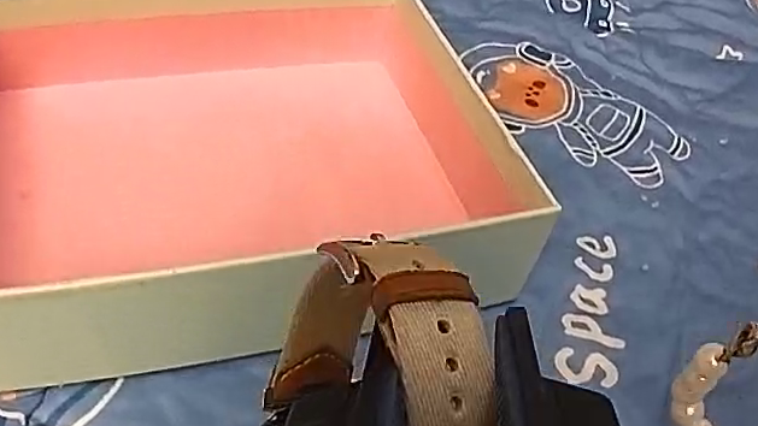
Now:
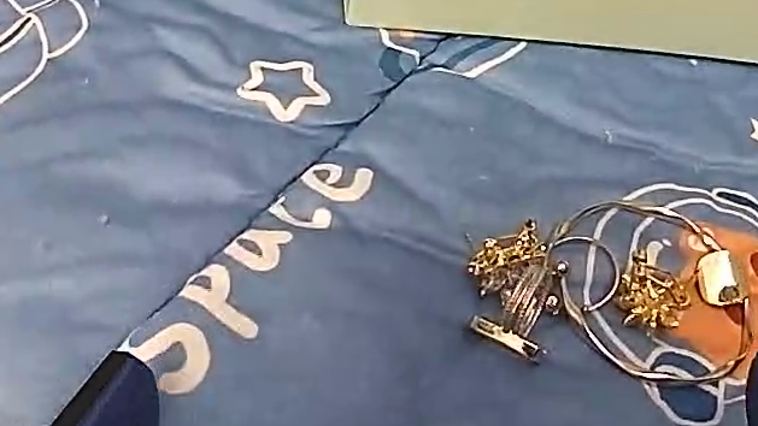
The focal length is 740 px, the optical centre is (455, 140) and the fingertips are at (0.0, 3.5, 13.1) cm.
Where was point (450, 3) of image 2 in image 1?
[33, 366]
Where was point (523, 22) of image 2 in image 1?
[115, 360]
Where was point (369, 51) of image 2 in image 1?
out of view
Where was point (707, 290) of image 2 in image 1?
out of view
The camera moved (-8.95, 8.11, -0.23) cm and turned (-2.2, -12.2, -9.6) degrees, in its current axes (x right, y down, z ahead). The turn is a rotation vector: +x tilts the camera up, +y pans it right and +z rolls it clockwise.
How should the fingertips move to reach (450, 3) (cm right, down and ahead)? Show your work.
Match in image 1: (33, 366)
Lens distortion: too large to triangulate
Depth ≈ 21.1 cm
Right of the camera = (x - centre x) * depth / focal length = (450 - 455) * 21.1 / 740 = -0.1 cm
Down from the camera = (y - centre y) * depth / focal length = (3 - 140) * 21.1 / 740 = -3.9 cm
Offset = (right, down, depth) - fingertips = (-0.1, -3.9, 21.1) - (0.0, 3.5, 13.1) = (-0.1, -7.4, 8.0) cm
Between the fingers? no
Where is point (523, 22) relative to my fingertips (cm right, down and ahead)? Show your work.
Match in image 1: (115, 360)
Lens distortion: too large to triangulate
Depth ≈ 21.9 cm
Right of the camera = (x - centre x) * depth / focal length = (523 - 455) * 21.9 / 740 = 2.0 cm
Down from the camera = (y - centre y) * depth / focal length = (22 - 140) * 21.9 / 740 = -3.5 cm
Offset = (right, down, depth) - fingertips = (2.0, -3.5, 21.9) - (0.0, 3.5, 13.1) = (2.0, -7.0, 8.8) cm
Between the fingers? no
